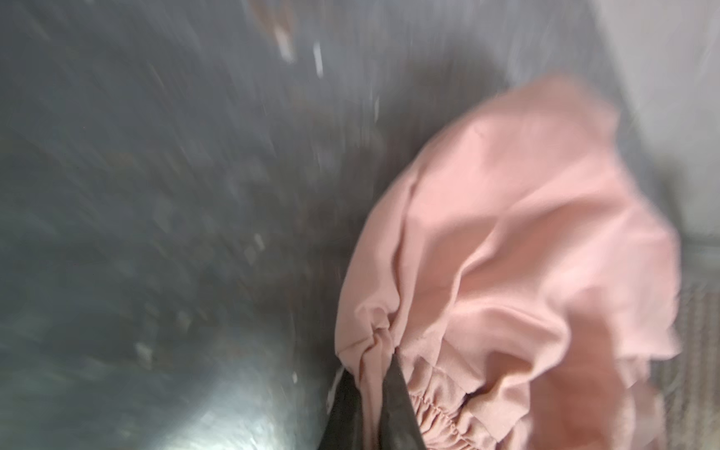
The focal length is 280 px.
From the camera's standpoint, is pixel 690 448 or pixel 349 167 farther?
pixel 690 448

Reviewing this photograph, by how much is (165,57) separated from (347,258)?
95mm

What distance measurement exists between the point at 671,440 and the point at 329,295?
1.772 feet

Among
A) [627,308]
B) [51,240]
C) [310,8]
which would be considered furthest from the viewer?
[627,308]

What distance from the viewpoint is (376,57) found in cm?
13.6

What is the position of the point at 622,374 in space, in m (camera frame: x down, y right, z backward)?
(0.076, 0.142, -0.146)

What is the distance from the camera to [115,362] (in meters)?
0.090

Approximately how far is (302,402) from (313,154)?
0.324 ft

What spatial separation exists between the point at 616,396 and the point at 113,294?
227 mm

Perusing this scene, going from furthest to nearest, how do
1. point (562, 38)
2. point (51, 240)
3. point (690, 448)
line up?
point (690, 448) → point (562, 38) → point (51, 240)

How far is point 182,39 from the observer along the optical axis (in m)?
0.095

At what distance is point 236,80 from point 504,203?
0.125m

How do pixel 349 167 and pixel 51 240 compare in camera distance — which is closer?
pixel 51 240

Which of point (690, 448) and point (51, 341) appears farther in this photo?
point (690, 448)

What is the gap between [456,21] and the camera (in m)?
0.166

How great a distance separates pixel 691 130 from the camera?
37.7cm

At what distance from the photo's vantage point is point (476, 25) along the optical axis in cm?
17.6

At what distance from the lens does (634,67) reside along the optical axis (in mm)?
330

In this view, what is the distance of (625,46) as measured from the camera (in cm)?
31.5

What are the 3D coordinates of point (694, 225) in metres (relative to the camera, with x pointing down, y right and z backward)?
(0.001, 0.703, -0.553)

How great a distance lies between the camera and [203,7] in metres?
0.098

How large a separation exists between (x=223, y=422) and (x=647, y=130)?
0.601 metres

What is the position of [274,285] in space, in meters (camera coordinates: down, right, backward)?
(0.022, -0.034, -0.114)
